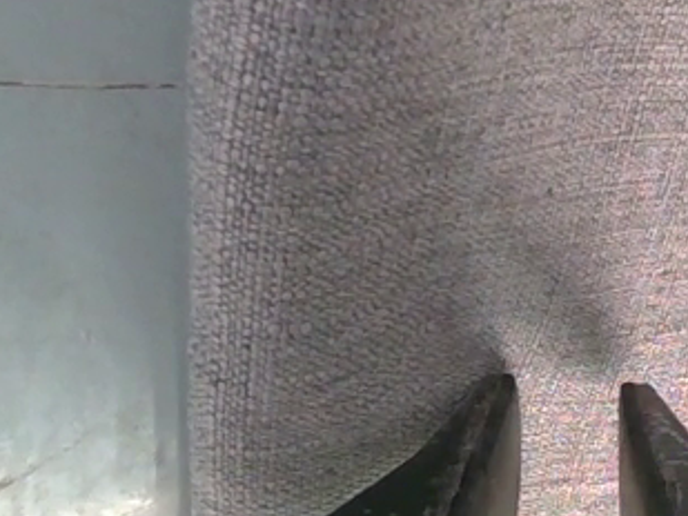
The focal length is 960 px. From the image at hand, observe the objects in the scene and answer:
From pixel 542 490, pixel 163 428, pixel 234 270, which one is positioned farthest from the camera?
pixel 542 490

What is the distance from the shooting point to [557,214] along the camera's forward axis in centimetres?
12.9

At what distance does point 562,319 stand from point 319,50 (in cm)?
6.2

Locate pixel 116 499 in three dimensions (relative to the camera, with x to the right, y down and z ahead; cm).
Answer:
(-2.8, 3.1, 13.2)

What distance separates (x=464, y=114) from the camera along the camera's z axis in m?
0.113

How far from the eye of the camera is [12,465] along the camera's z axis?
12.2cm

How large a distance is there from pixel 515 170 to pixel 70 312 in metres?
0.054

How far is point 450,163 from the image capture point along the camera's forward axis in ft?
0.380

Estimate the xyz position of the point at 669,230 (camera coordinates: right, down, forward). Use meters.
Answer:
(0.050, -0.004, 0.141)

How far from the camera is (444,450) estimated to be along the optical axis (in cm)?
11.0

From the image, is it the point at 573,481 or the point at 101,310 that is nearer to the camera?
the point at 101,310

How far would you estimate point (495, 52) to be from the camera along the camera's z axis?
4.34 inches

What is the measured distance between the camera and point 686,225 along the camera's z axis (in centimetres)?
14.2

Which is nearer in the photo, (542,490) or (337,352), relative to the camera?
(337,352)

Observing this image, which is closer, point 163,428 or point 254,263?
point 254,263

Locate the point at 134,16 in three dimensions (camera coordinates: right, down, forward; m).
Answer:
(-0.020, -0.023, 0.101)

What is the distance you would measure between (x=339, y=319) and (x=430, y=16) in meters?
0.038

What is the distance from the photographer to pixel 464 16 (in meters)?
0.106

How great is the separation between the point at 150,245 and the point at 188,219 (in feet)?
0.033

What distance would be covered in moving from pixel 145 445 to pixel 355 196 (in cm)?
4.4

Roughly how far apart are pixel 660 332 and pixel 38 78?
0.100 meters

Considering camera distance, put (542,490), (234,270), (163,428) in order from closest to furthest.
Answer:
(234,270)
(163,428)
(542,490)

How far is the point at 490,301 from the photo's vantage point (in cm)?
13.2
